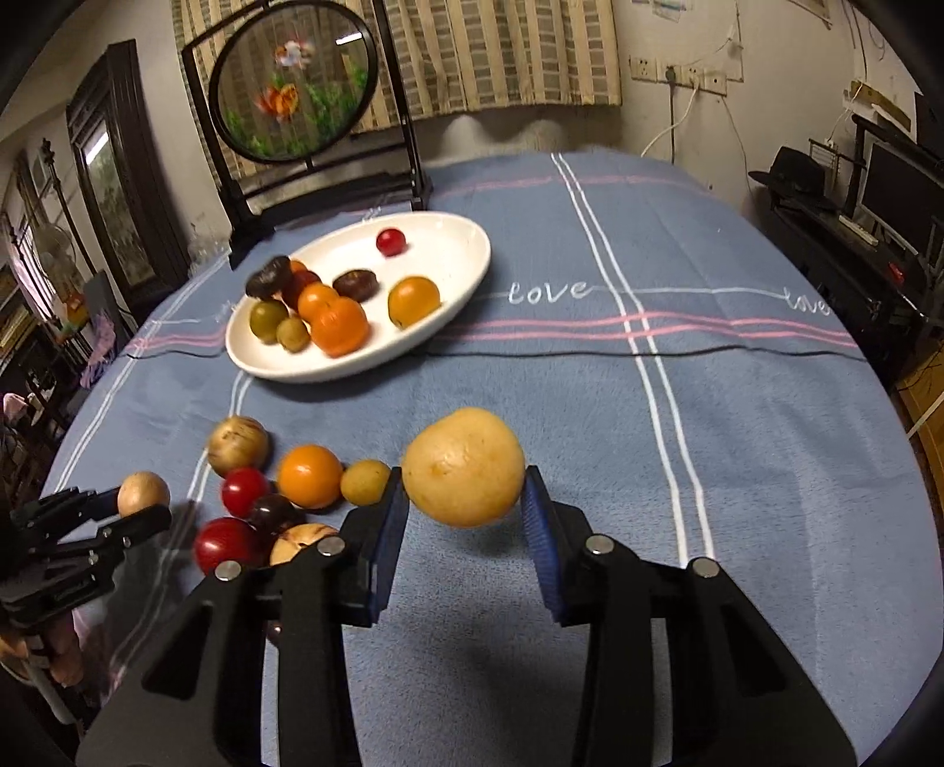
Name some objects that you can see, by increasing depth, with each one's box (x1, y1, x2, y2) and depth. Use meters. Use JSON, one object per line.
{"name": "small red tomato", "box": [193, 517, 264, 575], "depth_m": 0.140}
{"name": "dark purple fruit", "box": [247, 494, 305, 537], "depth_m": 0.156}
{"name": "orange tangerine", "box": [277, 445, 343, 509], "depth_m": 0.168}
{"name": "small red tomato", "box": [221, 467, 270, 519], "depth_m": 0.171}
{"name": "dark purple fruit", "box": [245, 255, 292, 299], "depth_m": 0.271}
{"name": "orange tangerine", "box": [296, 282, 339, 324], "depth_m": 0.273}
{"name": "small red tomato", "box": [281, 270, 321, 312], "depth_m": 0.298}
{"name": "dark purple fruit", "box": [332, 269, 379, 303], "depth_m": 0.301}
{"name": "white oval plate", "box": [225, 212, 491, 383], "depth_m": 0.335}
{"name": "small red tomato", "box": [376, 228, 407, 257], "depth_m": 0.353}

